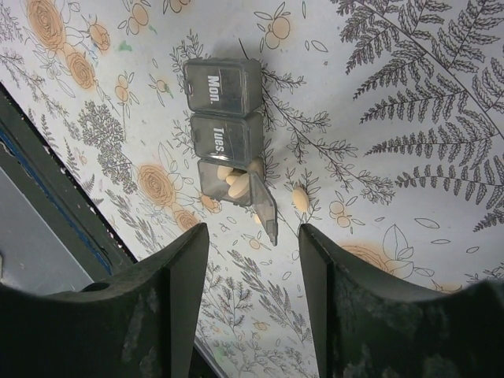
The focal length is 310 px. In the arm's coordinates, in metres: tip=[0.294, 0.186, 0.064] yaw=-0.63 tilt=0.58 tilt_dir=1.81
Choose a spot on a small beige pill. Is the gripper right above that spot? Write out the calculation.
Small beige pill: pixel (300, 197)
Spot straight below the gripper: (271, 208)
Error right in the picture ~ 0.007 m
Error up in the picture ~ -0.007 m, ignoring height (the point only appears above the landing spot because of the viewpoint)
Picture right, in the arm's axes = (cos(yaw), sin(yaw)) = (cos(-0.63), sin(-0.63)) = (0.808, -0.589)
Picture up, in the arm's axes = (-sin(yaw), cos(yaw)) = (0.589, 0.808)
Move = error right * picture right + error up * picture up = 0.007 * (0.808, -0.589) + (-0.007) * (0.589, 0.808) = (0.002, -0.010) m
New position = tip + move = (0.294, 0.186) + (0.002, -0.010) = (0.296, 0.176) m
Length of the move = sqrt(0.002**2 + (-0.010)**2) = 0.010 m
Lined up (within 0.02 m)? 0.010 < 0.02, so yes
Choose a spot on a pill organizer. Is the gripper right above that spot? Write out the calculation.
Pill organizer: pixel (224, 87)
Spot straight below the gripper: (271, 208)
Error right in the picture ~ -0.032 m
Error up in the picture ~ 0.059 m
Picture right, in the arm's axes = (cos(yaw), sin(yaw)) = (cos(-0.63), sin(-0.63)) = (0.808, -0.589)
Picture up, in the arm's axes = (-sin(yaw), cos(yaw)) = (0.589, 0.808)
Move = error right * picture right + error up * picture up = -0.032 * (0.808, -0.589) + 0.059 * (0.589, 0.808) = (0.009, 0.067) m
New position = tip + move = (0.294, 0.186) + (0.009, 0.067) = (0.303, 0.253) m
Length of the move = sqrt(0.009**2 + 0.067**2) = 0.068 m
Lined up (within 0.02 m)? 0.068 >= 0.02, so no
